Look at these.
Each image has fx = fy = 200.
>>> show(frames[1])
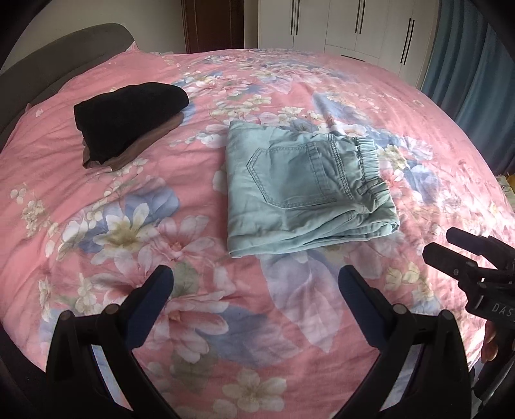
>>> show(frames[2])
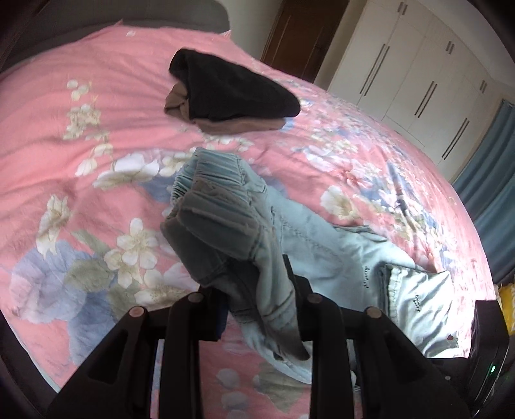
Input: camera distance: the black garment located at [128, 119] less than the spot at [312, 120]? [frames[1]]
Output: yes
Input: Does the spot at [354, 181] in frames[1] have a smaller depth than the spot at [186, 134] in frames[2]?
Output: yes
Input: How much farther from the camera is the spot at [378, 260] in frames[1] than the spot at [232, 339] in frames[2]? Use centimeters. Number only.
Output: 7.8
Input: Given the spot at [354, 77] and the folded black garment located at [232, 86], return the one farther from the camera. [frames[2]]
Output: spot at [354, 77]
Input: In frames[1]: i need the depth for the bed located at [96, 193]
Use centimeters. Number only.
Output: 28.3
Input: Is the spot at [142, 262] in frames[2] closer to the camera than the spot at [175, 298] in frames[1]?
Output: yes
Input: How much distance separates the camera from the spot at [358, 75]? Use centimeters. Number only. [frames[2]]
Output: 167.9
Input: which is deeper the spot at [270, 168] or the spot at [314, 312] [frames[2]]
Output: spot at [270, 168]
